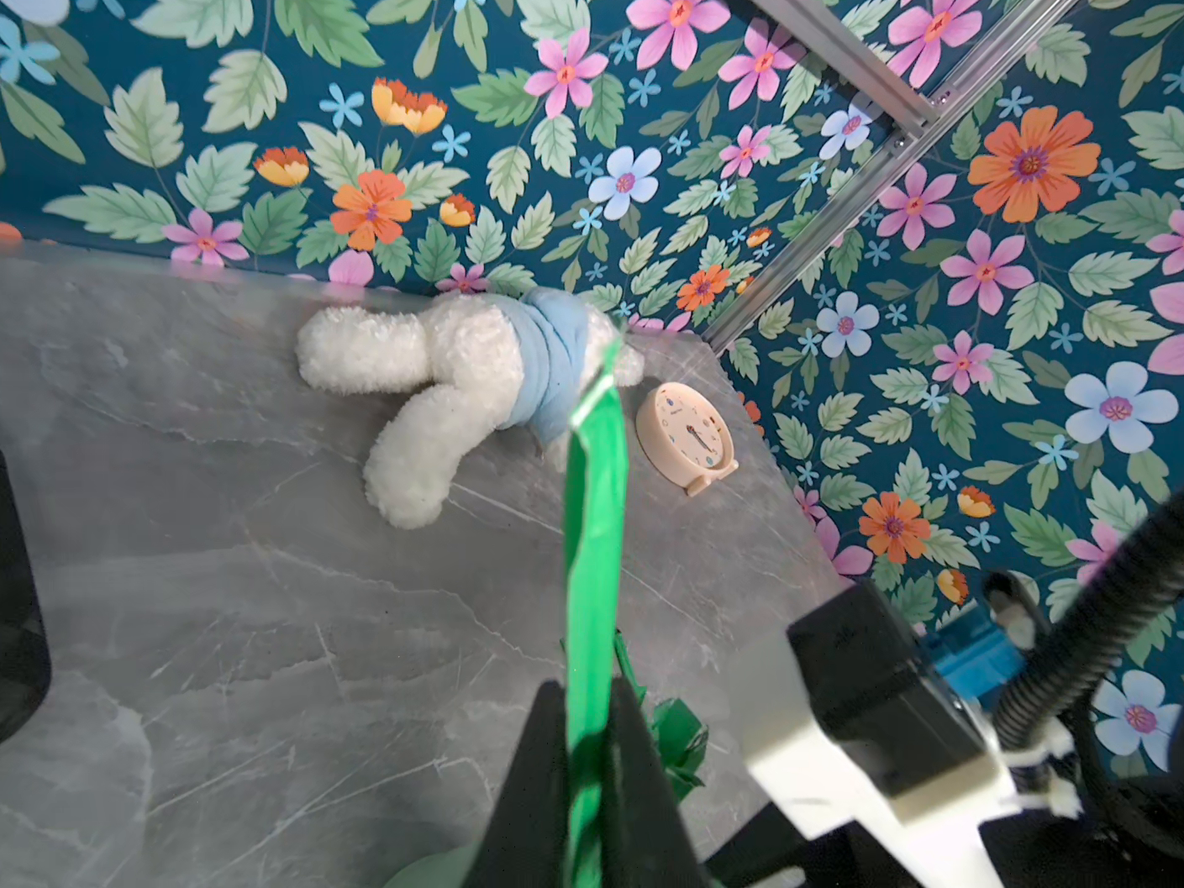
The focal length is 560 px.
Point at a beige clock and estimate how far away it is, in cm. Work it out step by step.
Position in the image: (684, 434)
Endpoints: (653, 390), (714, 481)
Apparent span = √((714 − 653)² + (481 − 390)²) = 110 px
True span ≈ 12.3 cm
Depth = focal length × true span ÷ apparent span = 560 × 12.3 ÷ 110 = 62.6 cm
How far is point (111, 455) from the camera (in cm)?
36.1
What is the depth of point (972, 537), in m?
0.699
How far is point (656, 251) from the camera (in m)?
0.730
